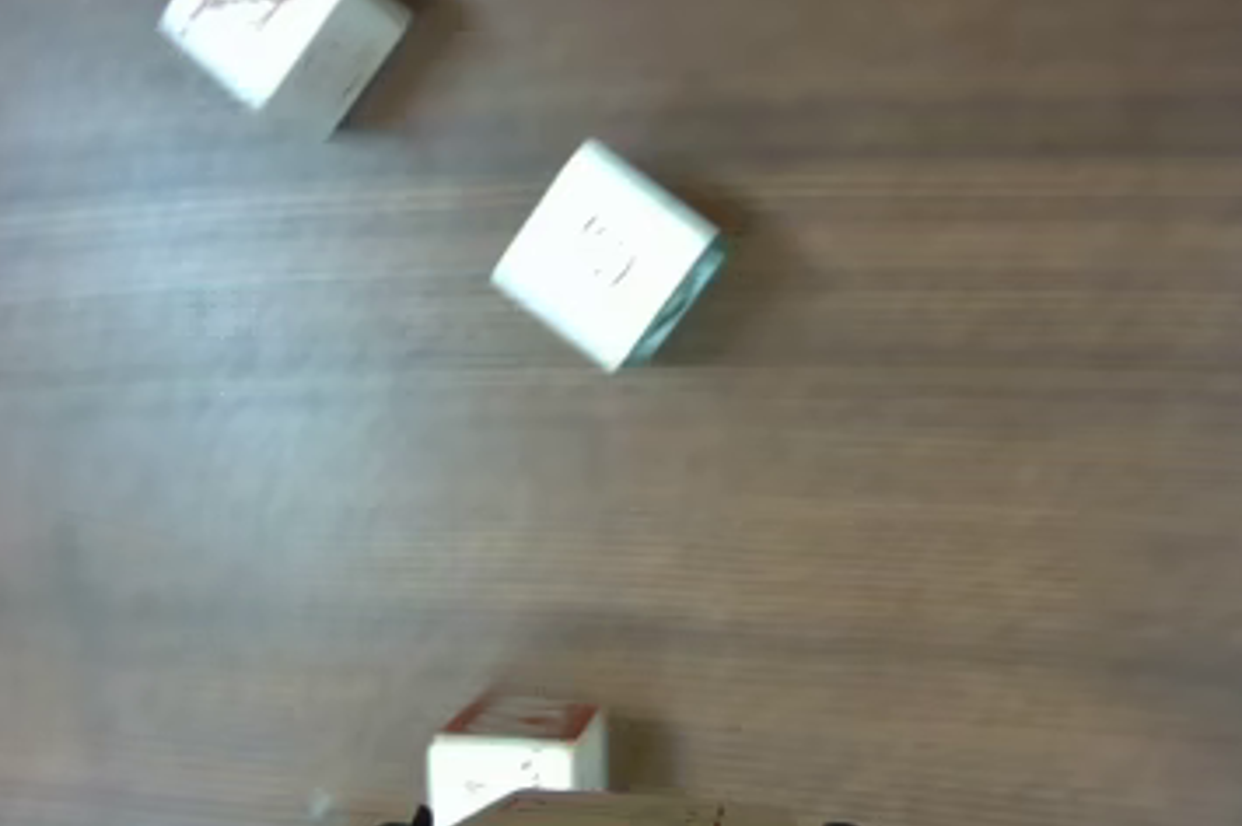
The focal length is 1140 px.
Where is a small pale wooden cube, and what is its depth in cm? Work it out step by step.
Pixel: (526, 743)
Endpoints: (427, 772), (603, 726)
Span in pixels = √((603 - 427)² + (772 - 726)²) = 182 px
True span ≈ 3.7 cm
Depth = focal length × true span / span in pixels = 1140 × 3.7 / 182 = 23.2 cm
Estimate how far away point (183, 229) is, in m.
0.262
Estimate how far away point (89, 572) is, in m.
0.274
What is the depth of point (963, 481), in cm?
23.1
